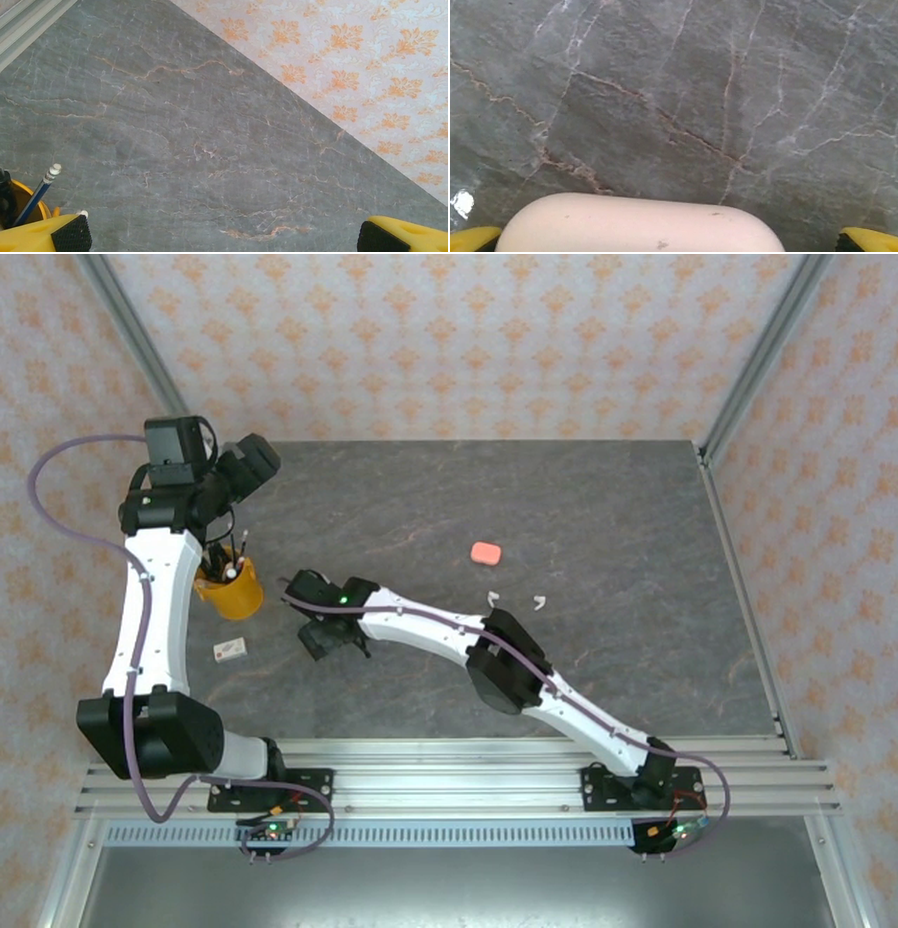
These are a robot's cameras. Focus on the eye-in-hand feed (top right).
Could you work out how far sideways the hand must move to line up with the white case at (639, 247)? (in meters) 0.006 left
